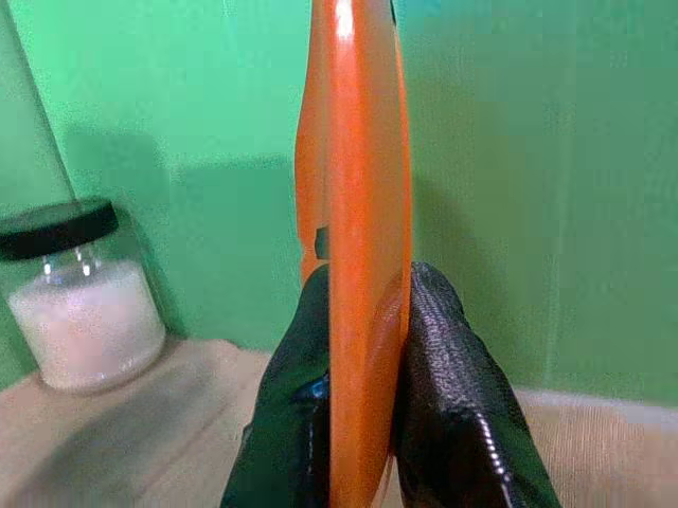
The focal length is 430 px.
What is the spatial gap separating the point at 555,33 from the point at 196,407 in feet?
1.169

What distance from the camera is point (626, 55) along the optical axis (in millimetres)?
214

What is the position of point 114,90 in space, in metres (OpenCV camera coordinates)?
(-0.197, -0.140, 0.376)

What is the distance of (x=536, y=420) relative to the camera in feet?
0.958

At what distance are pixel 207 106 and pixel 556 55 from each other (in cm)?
24.6

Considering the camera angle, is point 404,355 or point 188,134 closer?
point 404,355

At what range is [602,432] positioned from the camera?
0.905ft

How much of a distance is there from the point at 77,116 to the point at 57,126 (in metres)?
0.037

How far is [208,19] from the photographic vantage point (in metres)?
0.309

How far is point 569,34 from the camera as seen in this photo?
0.723 ft

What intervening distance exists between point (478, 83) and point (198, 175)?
237 mm

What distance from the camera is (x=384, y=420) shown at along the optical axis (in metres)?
0.063

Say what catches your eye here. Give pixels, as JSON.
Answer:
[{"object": "plate", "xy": [355, 127]}]

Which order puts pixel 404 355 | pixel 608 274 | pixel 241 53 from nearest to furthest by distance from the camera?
pixel 404 355 < pixel 608 274 < pixel 241 53

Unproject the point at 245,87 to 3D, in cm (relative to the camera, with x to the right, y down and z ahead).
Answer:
(-6.9, -12.0, 31.6)

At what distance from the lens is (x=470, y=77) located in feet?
0.817

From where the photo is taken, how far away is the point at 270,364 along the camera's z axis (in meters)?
0.068

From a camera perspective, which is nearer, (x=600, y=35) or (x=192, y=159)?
(x=600, y=35)
